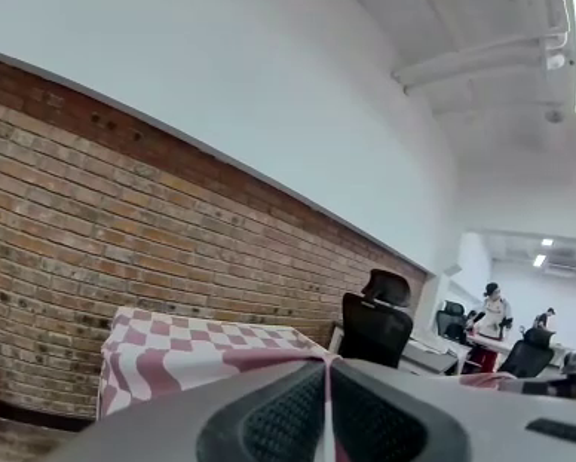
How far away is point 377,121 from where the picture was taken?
1.497 meters

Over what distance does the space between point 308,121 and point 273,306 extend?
1.059m

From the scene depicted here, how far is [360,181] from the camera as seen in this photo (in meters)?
1.424

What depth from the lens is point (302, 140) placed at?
3.755 ft

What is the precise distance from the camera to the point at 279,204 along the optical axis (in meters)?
1.262

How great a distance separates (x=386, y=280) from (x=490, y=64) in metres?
1.812

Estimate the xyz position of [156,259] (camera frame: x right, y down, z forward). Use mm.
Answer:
(-576, 115, 933)

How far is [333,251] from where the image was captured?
1.523 meters

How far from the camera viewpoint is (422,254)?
6.926 ft

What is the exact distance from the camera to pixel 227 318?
1.126 meters

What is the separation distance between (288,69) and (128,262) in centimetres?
118.0

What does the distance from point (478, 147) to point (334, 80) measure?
2.503m

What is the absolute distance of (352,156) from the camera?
4.476ft

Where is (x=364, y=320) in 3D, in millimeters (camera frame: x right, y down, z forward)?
(448, 536, 1225)

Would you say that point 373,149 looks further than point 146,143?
Yes

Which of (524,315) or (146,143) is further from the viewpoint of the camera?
(524,315)

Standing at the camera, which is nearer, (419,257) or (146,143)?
(146,143)

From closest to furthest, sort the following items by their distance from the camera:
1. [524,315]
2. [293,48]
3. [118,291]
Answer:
[118,291], [293,48], [524,315]

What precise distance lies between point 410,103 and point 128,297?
98.54 inches

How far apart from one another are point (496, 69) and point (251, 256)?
217.5 cm

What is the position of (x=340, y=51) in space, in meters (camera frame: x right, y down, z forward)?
(0.299, -1.183, 1.238)

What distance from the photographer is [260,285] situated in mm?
1226

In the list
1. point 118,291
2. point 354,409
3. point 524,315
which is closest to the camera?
point 354,409
